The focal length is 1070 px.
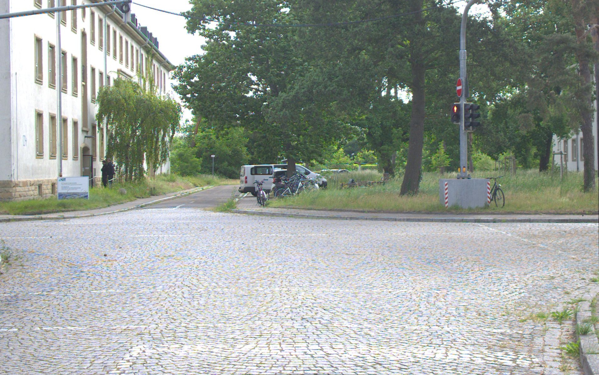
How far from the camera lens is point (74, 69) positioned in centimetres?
5657

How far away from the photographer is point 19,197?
4490 cm

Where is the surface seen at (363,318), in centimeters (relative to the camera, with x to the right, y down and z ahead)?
(67, 137, 1094)

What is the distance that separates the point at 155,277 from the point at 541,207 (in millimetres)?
20710

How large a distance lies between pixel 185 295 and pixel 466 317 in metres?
3.58

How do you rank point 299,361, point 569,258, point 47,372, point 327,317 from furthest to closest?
point 569,258 > point 327,317 > point 299,361 > point 47,372

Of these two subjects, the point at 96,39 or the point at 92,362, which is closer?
the point at 92,362

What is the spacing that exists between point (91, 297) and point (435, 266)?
19.4 ft

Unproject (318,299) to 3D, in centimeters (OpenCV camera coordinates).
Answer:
(24, 134, 1250)

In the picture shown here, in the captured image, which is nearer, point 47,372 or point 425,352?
point 47,372

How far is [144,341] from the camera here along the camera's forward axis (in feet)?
31.6

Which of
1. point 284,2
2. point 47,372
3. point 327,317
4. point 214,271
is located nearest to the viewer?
point 47,372

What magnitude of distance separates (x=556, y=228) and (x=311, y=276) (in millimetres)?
12739

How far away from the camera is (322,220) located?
3089 cm

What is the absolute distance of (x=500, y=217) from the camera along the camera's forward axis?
103 feet

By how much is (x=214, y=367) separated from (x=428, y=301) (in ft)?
15.6

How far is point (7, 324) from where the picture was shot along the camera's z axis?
10.8m

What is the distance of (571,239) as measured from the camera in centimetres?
2311

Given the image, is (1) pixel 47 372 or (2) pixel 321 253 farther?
(2) pixel 321 253

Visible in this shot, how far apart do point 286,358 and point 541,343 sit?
8.43 ft

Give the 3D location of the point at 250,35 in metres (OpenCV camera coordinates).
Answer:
(-2.26, -7.12, 51.80)

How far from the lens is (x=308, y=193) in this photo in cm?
4628

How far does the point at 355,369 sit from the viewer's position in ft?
27.1
